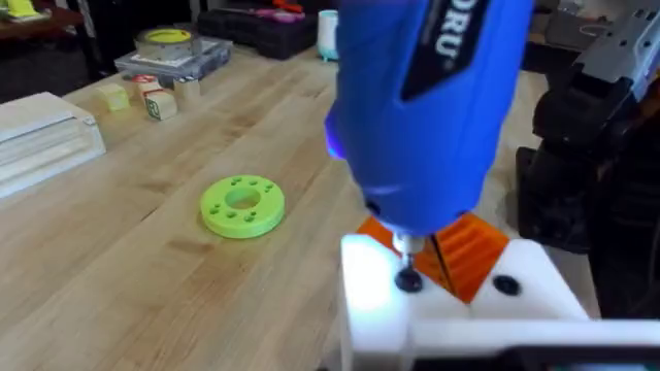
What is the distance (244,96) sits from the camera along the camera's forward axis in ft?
2.126

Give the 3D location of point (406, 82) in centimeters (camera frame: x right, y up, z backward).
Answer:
(1.6, 2.2, -7.7)

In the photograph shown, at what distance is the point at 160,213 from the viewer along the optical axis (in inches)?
15.92

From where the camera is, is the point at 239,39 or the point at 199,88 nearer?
the point at 199,88

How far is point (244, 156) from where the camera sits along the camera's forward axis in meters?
0.501

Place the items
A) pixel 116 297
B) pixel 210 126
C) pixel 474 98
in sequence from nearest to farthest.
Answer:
1. pixel 474 98
2. pixel 116 297
3. pixel 210 126

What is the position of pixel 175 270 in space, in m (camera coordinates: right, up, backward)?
(-0.139, -0.075, -0.346)

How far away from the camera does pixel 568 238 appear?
401 mm

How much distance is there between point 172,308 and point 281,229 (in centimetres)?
12.9

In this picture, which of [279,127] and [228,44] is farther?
[228,44]

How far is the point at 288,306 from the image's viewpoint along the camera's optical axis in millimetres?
324

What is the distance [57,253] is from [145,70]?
0.396 meters

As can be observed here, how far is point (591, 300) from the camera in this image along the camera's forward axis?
352mm

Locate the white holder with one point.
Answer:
(443, 308)

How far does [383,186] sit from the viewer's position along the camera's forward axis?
94mm

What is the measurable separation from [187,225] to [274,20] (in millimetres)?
566

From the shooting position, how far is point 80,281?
1.080ft

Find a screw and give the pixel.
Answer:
[409, 278]

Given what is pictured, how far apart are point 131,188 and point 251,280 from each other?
7.94 inches
